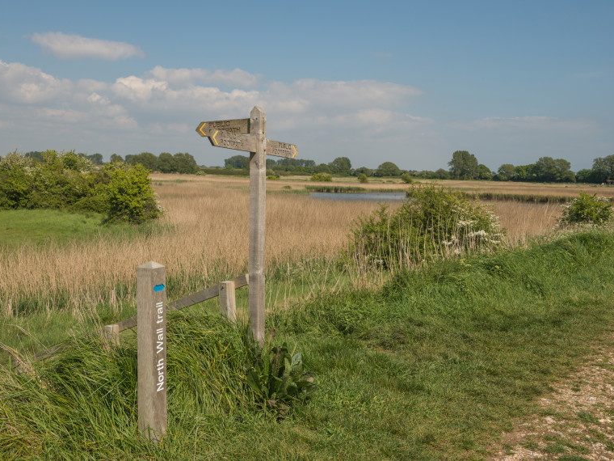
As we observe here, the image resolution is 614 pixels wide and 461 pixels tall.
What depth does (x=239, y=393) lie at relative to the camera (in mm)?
3928

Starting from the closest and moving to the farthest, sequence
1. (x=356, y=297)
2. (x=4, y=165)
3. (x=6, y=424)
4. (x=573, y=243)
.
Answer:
(x=6, y=424)
(x=356, y=297)
(x=573, y=243)
(x=4, y=165)

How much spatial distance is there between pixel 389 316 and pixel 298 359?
299 centimetres

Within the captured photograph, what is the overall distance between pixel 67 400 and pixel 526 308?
250 inches

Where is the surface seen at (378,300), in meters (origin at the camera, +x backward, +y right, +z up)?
(-7.61, 1.18, -1.15)

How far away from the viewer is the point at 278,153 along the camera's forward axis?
459 centimetres

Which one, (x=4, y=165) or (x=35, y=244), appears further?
(x=4, y=165)

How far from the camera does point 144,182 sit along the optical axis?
21251mm

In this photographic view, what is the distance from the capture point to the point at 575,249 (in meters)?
9.70

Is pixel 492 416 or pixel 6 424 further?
pixel 492 416

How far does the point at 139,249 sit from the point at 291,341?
292 inches

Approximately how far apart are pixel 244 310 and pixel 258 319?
1.22m

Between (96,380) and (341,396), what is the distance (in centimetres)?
208

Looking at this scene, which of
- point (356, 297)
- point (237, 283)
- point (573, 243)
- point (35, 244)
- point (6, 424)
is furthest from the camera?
point (35, 244)

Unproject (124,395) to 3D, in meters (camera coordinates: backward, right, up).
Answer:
(-3.40, -1.33, -1.20)

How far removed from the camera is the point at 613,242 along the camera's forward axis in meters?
10.5

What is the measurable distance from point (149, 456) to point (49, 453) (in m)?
0.63

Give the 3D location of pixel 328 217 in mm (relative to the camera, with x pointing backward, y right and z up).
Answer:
(-21971, 1016, 631)

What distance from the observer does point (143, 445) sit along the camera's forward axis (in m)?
3.15

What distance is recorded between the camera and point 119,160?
23.7m

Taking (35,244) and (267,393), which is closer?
(267,393)

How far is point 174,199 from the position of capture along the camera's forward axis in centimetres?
3019

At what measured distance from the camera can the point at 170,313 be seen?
414cm
